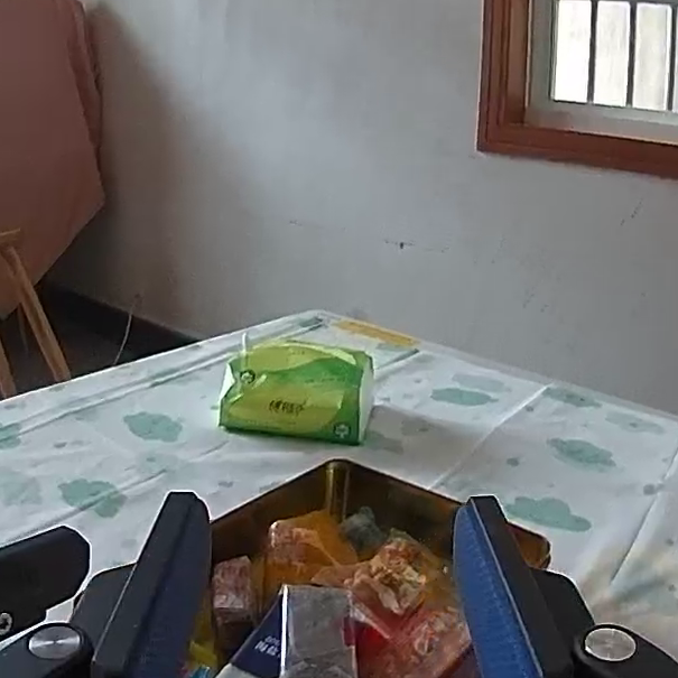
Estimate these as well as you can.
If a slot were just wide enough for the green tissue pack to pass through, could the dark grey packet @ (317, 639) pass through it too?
yes
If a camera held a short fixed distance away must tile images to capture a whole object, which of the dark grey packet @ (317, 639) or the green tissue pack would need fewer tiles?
the dark grey packet
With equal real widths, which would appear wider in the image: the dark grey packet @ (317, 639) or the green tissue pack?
the dark grey packet
